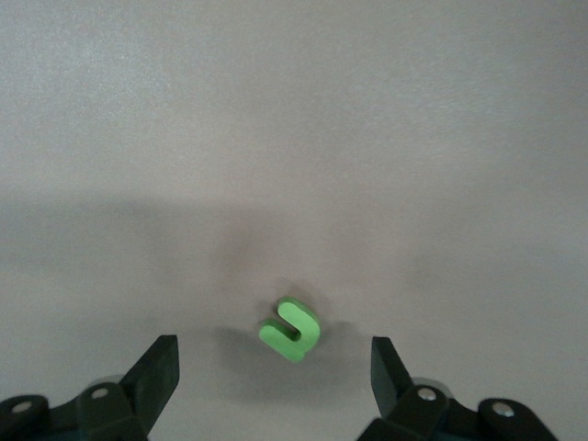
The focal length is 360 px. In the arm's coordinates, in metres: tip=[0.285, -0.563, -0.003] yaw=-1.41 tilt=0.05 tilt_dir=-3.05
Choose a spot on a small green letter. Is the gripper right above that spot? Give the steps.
Small green letter: at (291, 329)
Going straight down, the gripper lands at: (275, 351)
Error right in the image ≈ 0.008 m
Error up in the image ≈ 0.012 m
Image right, in the arm's axes = (cos(yaw), sin(yaw)) = (cos(-1.41), sin(-1.41)) = (0.160, -0.987)
Image up, in the arm's axes = (-sin(yaw), cos(yaw)) = (0.987, 0.160)
Move = error right × image right + error up × image up = 0.008 × (0.160, -0.987) + 0.012 × (0.987, 0.160) = (0.013, -0.006) m
Goal = tip + move = (0.285, -0.563) + (0.013, -0.006) = (0.298, -0.569) m
Length of the move = √(0.013² + (-0.006)²) = 0.014 m
Lined up (within 0.02 m)? 0.014 < 0.02, so yes
